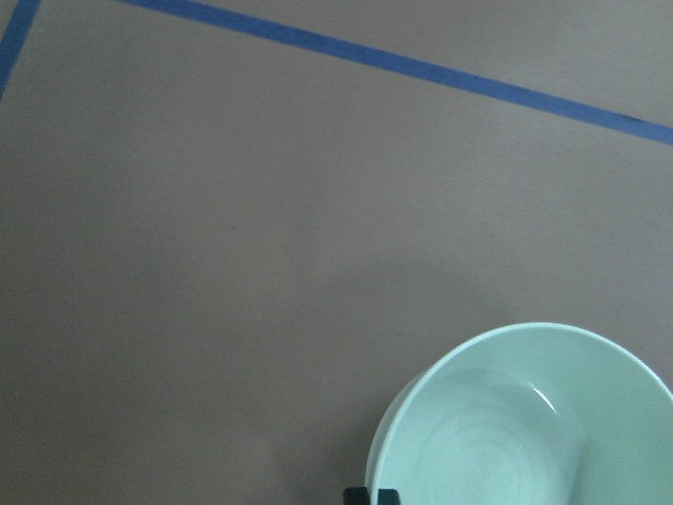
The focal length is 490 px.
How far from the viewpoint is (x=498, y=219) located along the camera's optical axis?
239 millimetres

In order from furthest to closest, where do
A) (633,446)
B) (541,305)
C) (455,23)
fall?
(455,23) → (541,305) → (633,446)

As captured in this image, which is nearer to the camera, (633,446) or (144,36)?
(633,446)

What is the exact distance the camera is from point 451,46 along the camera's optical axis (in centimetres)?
25.5

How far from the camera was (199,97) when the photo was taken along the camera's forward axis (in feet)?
0.761

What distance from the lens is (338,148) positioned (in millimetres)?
235

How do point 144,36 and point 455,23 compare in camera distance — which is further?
point 455,23

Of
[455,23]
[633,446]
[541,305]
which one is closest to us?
[633,446]

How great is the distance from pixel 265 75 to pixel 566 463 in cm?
22.8

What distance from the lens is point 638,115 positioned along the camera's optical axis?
261mm

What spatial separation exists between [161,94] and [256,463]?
0.172m

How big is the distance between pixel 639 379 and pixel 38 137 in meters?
0.275

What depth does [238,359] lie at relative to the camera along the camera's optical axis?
8.33 inches

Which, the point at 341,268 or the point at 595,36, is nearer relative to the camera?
the point at 341,268

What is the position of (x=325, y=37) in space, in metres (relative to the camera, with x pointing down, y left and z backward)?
(-0.110, 0.006, -0.247)

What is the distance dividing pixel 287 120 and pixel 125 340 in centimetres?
12.4

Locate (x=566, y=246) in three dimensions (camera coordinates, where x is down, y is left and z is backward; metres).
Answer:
(-0.004, -0.113, -0.241)

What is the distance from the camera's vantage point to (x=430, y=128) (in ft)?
0.799

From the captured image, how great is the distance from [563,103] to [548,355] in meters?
0.135

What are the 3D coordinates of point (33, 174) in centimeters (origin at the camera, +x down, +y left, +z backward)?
(-3.6, 13.4, -21.6)

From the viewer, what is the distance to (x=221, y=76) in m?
0.235

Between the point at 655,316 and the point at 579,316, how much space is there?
4.0 cm

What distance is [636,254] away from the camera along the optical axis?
246 mm
